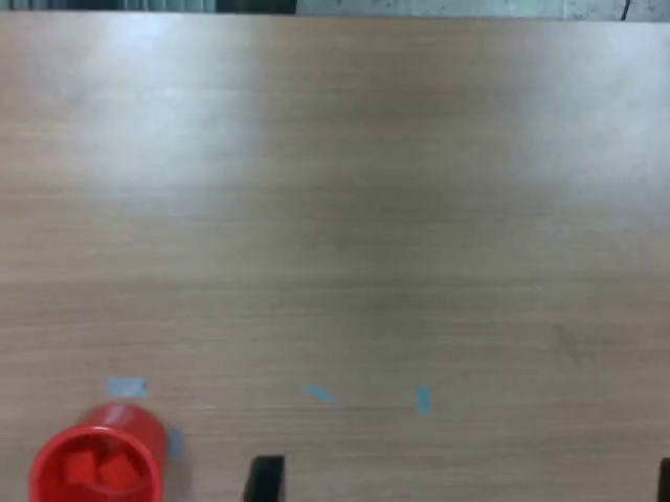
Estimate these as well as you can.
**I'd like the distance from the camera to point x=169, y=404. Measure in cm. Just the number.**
54.5

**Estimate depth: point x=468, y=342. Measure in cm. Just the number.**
56.2

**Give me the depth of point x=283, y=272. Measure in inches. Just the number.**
21.2

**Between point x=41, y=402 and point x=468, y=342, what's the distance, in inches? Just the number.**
14.3

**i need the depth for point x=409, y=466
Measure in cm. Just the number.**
57.2

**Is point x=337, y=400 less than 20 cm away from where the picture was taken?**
No

